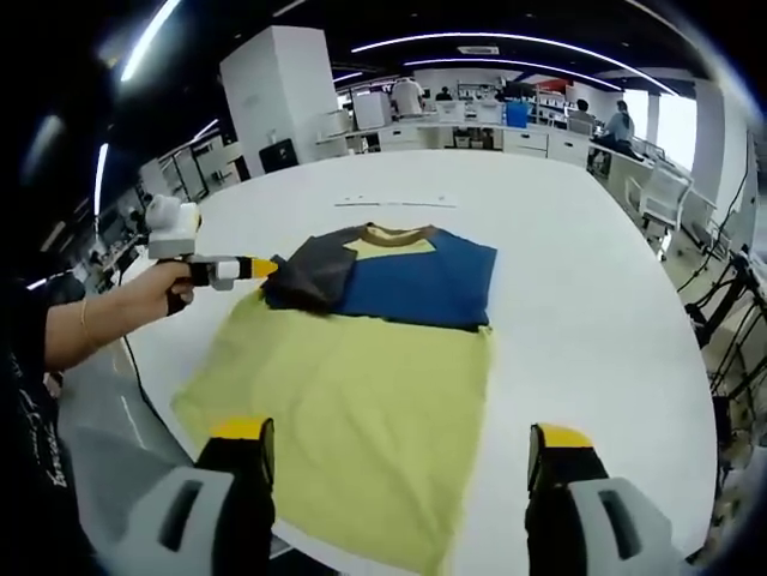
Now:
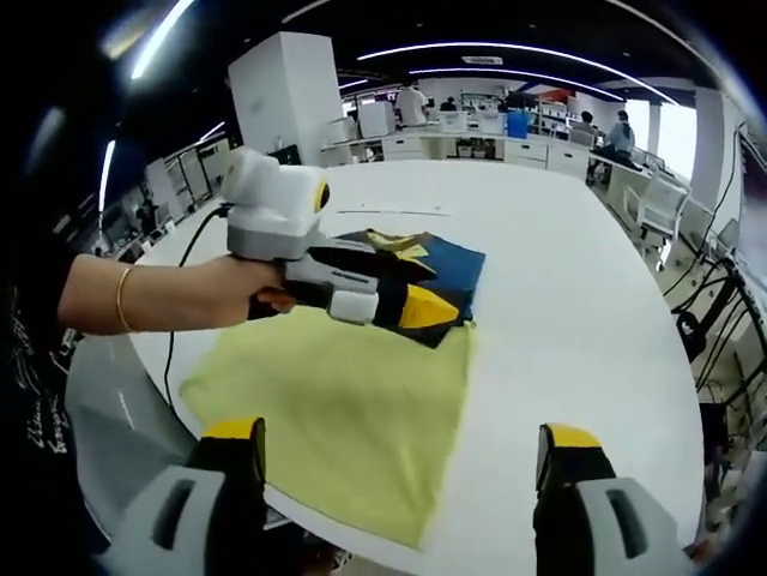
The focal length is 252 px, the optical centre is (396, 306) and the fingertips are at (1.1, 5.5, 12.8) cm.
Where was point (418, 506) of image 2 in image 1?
[434, 534]
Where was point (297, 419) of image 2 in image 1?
[295, 436]
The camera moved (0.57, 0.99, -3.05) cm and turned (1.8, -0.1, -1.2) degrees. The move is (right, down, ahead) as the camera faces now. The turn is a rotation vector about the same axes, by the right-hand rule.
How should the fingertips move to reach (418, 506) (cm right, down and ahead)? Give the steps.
In image 1: (434, 534)
Lens distortion: too large to triangulate
Depth by eye ≈ 15.4 cm
Right of the camera ≈ 1.7 cm
Down from the camera ≈ 15.8 cm
Offset = (right, down, depth) - fingertips = (1.7, 15.8, 15.4) - (1.1, 5.5, 12.8) = (0.6, 10.3, 2.6) cm
If I closed now, would that point be between the fingertips? no
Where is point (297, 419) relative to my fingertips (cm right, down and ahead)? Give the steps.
In image 1: (295, 436)
Lens distortion: too large to triangulate
Depth by eye ≈ 22.3 cm
Right of the camera ≈ -10.0 cm
Down from the camera ≈ 11.4 cm
Offset = (right, down, depth) - fingertips = (-10.0, 11.4, 22.3) - (1.1, 5.5, 12.8) = (-11.1, 5.9, 9.5) cm
If I closed now, would that point be between the fingertips? no
